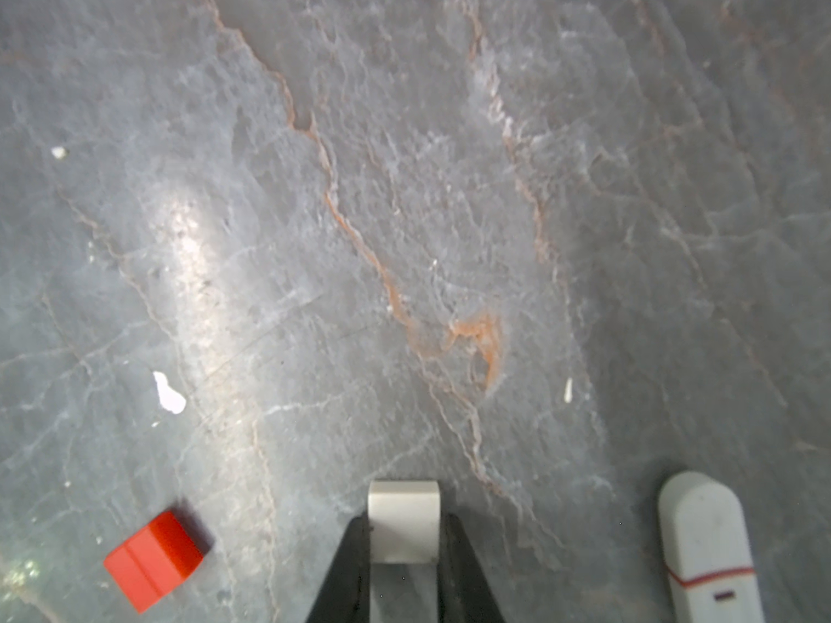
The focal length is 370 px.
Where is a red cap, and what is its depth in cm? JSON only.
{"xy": [153, 559], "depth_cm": 9.1}
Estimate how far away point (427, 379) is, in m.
0.10
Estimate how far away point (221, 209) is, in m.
0.10
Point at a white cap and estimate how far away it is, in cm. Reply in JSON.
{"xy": [403, 518], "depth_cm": 9.1}
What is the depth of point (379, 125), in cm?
9.4
